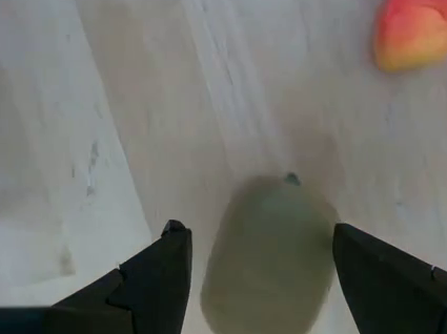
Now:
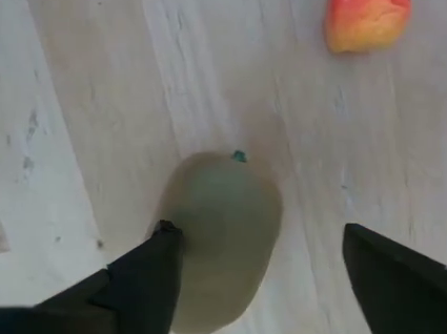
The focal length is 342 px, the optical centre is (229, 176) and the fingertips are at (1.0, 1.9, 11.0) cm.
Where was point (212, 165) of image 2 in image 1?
[267, 189]
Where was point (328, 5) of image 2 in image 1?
[376, 26]
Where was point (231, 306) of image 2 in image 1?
[294, 325]
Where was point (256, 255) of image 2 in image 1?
[313, 276]
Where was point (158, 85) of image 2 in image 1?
[209, 110]
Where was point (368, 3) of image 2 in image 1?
[419, 22]
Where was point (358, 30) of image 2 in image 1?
[409, 49]
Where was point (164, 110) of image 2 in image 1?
[216, 135]
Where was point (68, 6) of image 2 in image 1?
[124, 43]
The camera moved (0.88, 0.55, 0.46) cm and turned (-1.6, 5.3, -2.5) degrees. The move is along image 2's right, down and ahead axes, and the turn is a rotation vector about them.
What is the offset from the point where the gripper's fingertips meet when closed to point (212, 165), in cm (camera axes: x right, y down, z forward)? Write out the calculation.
Same point in image 1: (267, 189)
Lens distortion: small
Corrected for the turn = (267, 189) rotated by (1.6, -5.3, 2.5) degrees = (235, 180)
Shift in x = 235 − 212 = 23 px
Pixels from centre = 235 − 229 = 6 px
Depth = (focal length × move right − pixels from centre × move ahead) / shift = (342 × 0.88 − 6 × 0.46) / 23 = (300.96 − 2.76) / 23 = 298.2 / 23 = 13.0 cm
Right of the camera = (x − centre x) × depth / focal length = (212 − 229) × 13.0 / 342 = -0.6 cm
Down from the camera = (y − centre y) × depth / focal length = (165 − 176) × 13.0 / 342 = -0.4 cm
From the fingertips = (right, down, depth) − fingertips = (-0.6, -0.4, 13.0) − (1.0, 1.9, 11.0) = (-1.6, -2.3, 2.0) cm
Would the fingertips close on that exact spot? no
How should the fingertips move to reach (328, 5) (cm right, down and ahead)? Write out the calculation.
Same point in image 1: (376, 26)
Lens distortion: small
Corrected for the turn = (376, 26) rotated by (1.6, -5.3, 2.5) degrees = (348, 26)
Shift in y = 26 − 5 = 21 px
Pixels from centre = 26 − 176 = -150 px
Depth = (focal length × move down − pixels from centre × move ahead) / shift = (342 × 0.55 − (-150) × 0.46) / 21 = (188.1 − (-69)) / 21 = 257.1 / 21 = 12.2 cm
Right of the camera = (x − centre x) × depth / focal length = (328 − 229) × 12.2 / 342 = 3.5 cm
Down from the camera = (y − centre y) × depth / focal length = (5 − 176) × 12.2 / 342 = -6.1 cm
From the fingertips = (right, down, depth) − fingertips = (3.5, -6.1, 12.2) − (1.0, 1.9, 11.0) = (2.5, -8.0, 1.2) cm
Would the fingertips close on that exact spot? no
